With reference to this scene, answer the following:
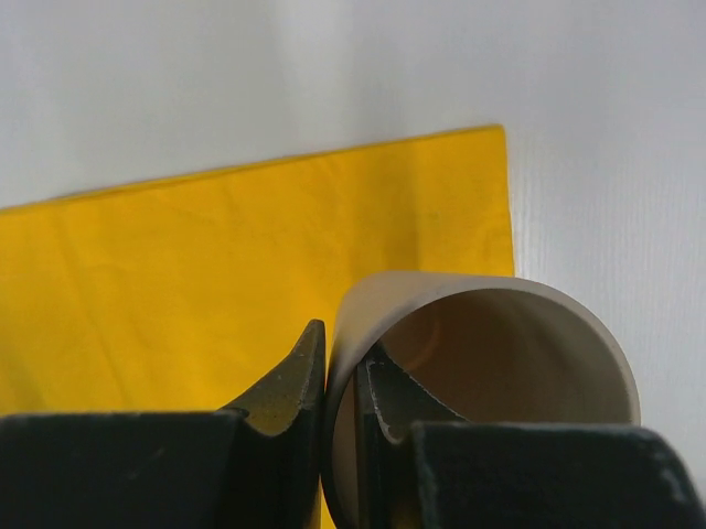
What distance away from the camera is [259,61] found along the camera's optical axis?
0.783ft

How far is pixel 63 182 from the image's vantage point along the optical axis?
0.863ft

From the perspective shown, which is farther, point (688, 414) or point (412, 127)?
point (688, 414)

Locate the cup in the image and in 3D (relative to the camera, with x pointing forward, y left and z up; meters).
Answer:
(496,342), at (0.181, -0.061, -0.031)

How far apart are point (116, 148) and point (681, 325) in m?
0.369

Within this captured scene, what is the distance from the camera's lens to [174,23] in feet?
0.769

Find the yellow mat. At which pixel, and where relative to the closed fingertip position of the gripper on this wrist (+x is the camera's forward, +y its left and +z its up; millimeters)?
[221,254], offset (122, 79, 29)

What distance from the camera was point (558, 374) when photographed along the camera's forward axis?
0.508 ft

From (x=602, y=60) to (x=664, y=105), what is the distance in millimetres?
44

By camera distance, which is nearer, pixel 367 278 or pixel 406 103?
pixel 406 103

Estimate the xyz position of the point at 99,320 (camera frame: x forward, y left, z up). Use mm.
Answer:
(288, 170, -35)

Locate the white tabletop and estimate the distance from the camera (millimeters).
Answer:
[596, 165], 248 millimeters

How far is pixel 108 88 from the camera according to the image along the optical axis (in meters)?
0.246

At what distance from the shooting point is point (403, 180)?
0.253 meters

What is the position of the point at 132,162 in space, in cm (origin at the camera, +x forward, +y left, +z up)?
(25.8, 13.2, 6.4)

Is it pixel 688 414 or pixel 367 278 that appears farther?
pixel 688 414

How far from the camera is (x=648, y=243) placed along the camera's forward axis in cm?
26.0

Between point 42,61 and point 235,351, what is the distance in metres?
0.205

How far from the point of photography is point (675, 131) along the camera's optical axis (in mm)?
241

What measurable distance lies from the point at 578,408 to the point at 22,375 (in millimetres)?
352
